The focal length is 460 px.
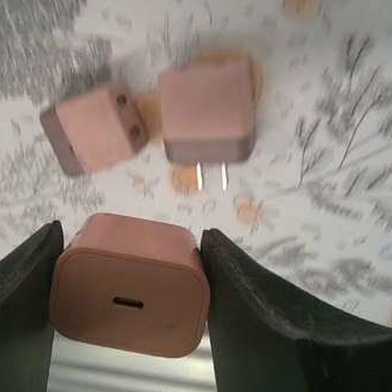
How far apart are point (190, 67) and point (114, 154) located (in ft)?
0.196

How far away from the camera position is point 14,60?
0.840 feet

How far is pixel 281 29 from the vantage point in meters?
0.213

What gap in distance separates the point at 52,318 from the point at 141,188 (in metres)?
0.157

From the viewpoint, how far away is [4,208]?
30.8cm

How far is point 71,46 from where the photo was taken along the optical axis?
243 mm

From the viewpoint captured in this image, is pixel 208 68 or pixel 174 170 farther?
pixel 174 170

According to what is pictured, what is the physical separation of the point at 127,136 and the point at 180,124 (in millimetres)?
30

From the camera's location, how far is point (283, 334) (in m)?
0.067

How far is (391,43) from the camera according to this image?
205mm

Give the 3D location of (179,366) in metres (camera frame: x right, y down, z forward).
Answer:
(-0.013, 0.118, 0.325)

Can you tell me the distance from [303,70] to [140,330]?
0.150 metres

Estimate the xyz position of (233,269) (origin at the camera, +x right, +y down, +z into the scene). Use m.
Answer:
(0.008, 0.016, 0.106)

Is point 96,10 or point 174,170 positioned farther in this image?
point 174,170

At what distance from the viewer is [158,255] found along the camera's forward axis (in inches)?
4.70

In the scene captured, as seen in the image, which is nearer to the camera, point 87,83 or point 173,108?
point 173,108

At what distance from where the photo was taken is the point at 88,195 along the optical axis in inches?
11.12
